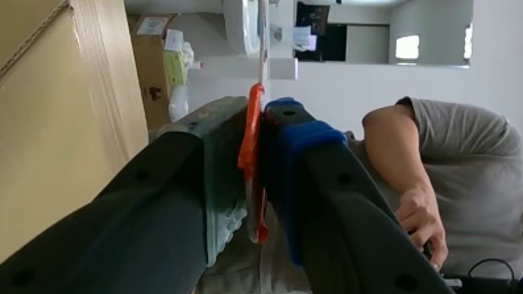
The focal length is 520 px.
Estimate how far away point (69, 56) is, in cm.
17.6
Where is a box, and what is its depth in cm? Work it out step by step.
Location: (148, 29)
Edge pixels: (150, 15), (150, 129)
Span in the image = 129 − 15 = 114 px
Physical span ≈ 49.8 cm
Depth = focal length × physical span ÷ span in the image = 520 × 49.8 ÷ 114 = 227.2 cm
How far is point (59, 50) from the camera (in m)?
0.17
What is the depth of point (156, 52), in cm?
209.6
